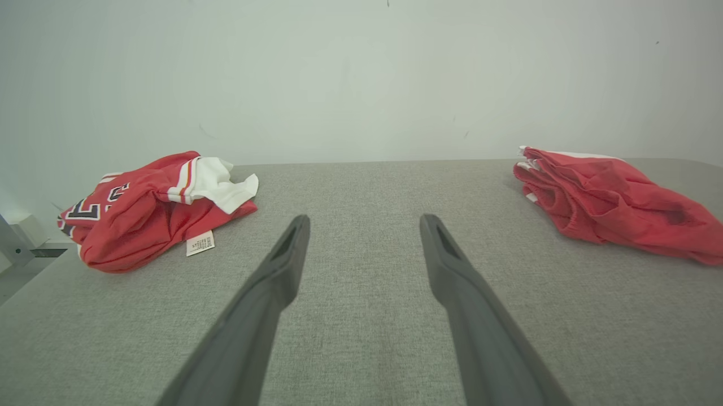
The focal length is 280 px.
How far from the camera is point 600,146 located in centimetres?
64.7

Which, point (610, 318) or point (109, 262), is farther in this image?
point (109, 262)

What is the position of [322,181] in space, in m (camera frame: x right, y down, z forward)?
(-0.057, -0.048, 0.401)

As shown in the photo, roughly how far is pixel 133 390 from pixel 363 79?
0.58 metres

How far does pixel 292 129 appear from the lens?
2.025ft

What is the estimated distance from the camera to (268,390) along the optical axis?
173 millimetres

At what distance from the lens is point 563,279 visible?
0.23 metres

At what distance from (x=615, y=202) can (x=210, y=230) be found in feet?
1.32

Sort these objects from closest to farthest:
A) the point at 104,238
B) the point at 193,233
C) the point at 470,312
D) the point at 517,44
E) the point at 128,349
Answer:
the point at 470,312 < the point at 128,349 < the point at 104,238 < the point at 193,233 < the point at 517,44

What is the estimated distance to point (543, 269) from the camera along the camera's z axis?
9.52 inches

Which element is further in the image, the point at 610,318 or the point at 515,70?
the point at 515,70

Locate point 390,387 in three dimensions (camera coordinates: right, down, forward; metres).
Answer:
(0.018, 0.112, 0.174)

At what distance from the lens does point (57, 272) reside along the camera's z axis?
27.0cm

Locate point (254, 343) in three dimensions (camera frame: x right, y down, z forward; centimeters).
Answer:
(-2.6, 3.1, 6.4)

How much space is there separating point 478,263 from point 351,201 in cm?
16.5

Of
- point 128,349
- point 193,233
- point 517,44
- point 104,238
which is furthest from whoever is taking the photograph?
point 517,44

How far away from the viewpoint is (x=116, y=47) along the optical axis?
1.718 ft

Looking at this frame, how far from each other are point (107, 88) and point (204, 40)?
249 mm

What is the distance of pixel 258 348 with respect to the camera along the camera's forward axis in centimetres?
6.6

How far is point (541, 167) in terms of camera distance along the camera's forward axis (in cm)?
31.4

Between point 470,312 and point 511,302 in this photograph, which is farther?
point 511,302

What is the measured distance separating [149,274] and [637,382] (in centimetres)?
39.7

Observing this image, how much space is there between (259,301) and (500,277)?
224mm
